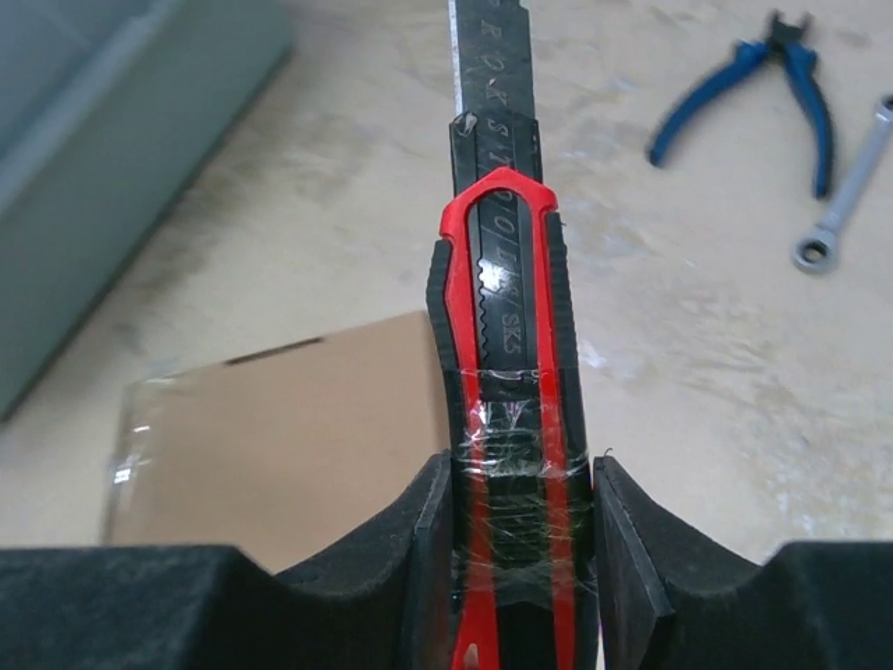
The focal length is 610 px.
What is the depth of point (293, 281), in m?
0.43
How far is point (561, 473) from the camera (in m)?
0.13
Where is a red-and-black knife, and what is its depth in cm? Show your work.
Location: (497, 289)
Edges: (437, 340), (573, 331)
Apparent span = sqrt((573 - 437)^2 + (340 - 331)^2) = 136 px
True span ≈ 3.1 cm
Distance from the camera = focal length * true span / apparent span = 610 * 3.1 / 136 = 13.9 cm
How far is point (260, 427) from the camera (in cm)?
31.4
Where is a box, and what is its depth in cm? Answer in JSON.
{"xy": [275, 440], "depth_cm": 30.8}
